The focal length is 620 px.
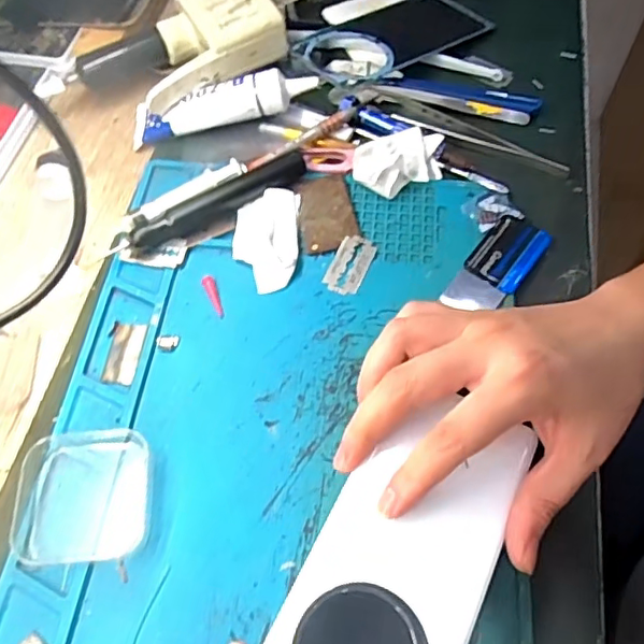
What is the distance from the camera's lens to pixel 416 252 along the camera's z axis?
389 millimetres

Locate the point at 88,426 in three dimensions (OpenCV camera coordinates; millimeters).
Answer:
(-126, 56, 335)

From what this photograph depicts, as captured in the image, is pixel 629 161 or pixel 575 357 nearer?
pixel 575 357

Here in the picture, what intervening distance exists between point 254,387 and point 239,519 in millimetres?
72

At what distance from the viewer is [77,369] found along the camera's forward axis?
355 millimetres

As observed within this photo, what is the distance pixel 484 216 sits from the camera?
396mm

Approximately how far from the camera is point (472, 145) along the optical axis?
427 mm

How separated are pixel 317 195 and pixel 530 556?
0.250 m

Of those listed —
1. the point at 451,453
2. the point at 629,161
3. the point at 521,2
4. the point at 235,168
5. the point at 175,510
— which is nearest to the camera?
the point at 451,453

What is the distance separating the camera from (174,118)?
0.443 metres

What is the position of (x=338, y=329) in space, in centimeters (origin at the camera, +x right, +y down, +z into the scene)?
(0.9, 0.4, 36.4)

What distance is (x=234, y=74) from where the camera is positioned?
0.455 metres

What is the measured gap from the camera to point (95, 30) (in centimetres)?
49.2

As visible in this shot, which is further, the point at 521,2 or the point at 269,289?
the point at 521,2

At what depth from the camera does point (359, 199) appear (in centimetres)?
41.1

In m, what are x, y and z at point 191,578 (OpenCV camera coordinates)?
(-0.062, 0.123, 0.297)

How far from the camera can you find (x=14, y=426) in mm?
343

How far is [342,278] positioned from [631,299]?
0.526ft

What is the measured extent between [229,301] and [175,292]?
0.112ft

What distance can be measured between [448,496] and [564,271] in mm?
166

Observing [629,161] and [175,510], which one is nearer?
[175,510]

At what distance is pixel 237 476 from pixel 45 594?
103 mm

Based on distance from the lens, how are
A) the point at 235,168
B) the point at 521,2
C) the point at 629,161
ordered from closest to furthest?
the point at 235,168 < the point at 521,2 < the point at 629,161
